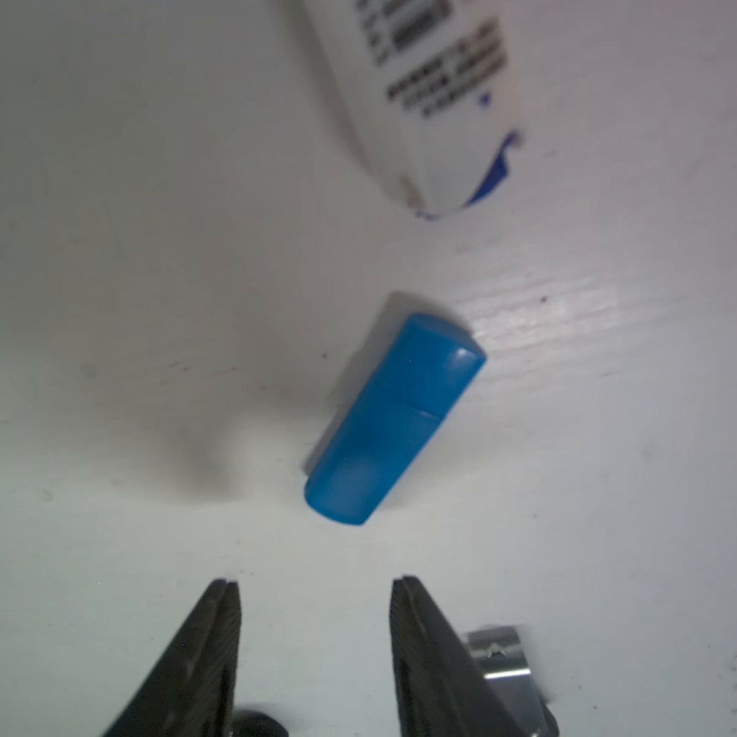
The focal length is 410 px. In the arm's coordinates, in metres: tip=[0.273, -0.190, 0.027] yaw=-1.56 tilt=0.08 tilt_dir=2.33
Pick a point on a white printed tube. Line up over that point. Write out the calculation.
White printed tube: pixel (429, 109)
Where the gripper would land: (324, 530)
Offset right in the picture ≈ 0.013 m
Offset up in the picture ≈ 0.092 m
Picture right, in the arm's axes = (cos(yaw), sin(yaw)) = (cos(-1.56), sin(-1.56)) = (0.011, -1.000)
Picture up, in the arm's axes = (-sin(yaw), cos(yaw)) = (1.000, 0.011)
Move = offset right × picture right + offset up × picture up = 0.013 × (0.011, -1.000) + 0.092 × (1.000, 0.011) = (0.092, -0.012) m
Target = tip + move = (0.273, -0.190) + (0.092, -0.012) = (0.365, -0.202) m
Length of the move = √(0.092² + (-0.012)²) = 0.093 m
Lined up already (within 0.02 m)? 0.093 ≥ 0.02, so no
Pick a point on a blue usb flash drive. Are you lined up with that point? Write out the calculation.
Blue usb flash drive: pixel (395, 419)
Where the gripper would land: (324, 530)
Offset right in the picture ≈ 0.015 m
Offset up in the picture ≈ 0.039 m
Picture right, in the arm's axes = (cos(yaw), sin(yaw)) = (cos(-1.56), sin(-1.56)) = (0.011, -1.000)
Picture up, in the arm's axes = (-sin(yaw), cos(yaw)) = (1.000, 0.011)
Move = offset right × picture right + offset up × picture up = 0.015 × (0.011, -1.000) + 0.039 × (1.000, 0.011) = (0.039, -0.015) m
Target = tip + move = (0.273, -0.190) + (0.039, -0.015) = (0.312, -0.205) m
Length of the move = √(0.039² + (-0.015)²) = 0.042 m
Lined up (within 0.02 m)? 0.042 ≥ 0.02, so no
